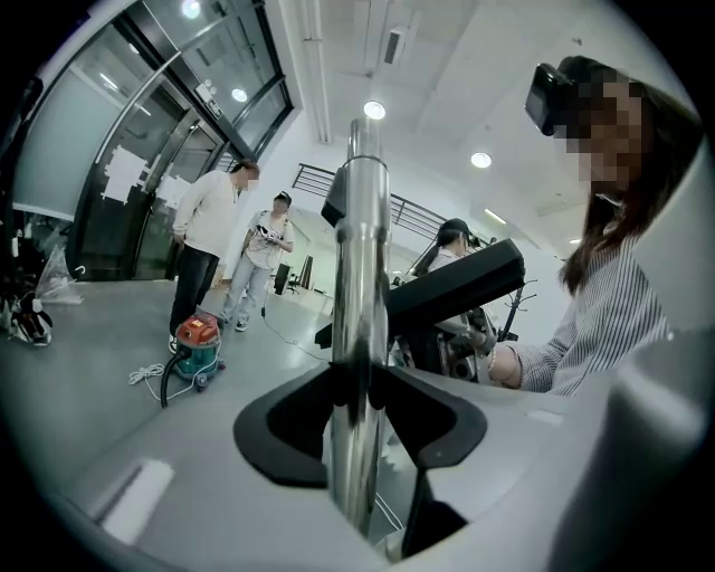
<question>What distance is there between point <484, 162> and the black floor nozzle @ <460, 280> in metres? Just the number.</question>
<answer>5.24</answer>
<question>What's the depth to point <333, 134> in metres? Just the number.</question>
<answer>4.05</answer>
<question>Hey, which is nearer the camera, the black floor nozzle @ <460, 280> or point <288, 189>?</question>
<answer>black floor nozzle @ <460, 280></answer>
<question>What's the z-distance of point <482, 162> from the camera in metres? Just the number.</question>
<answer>3.10</answer>
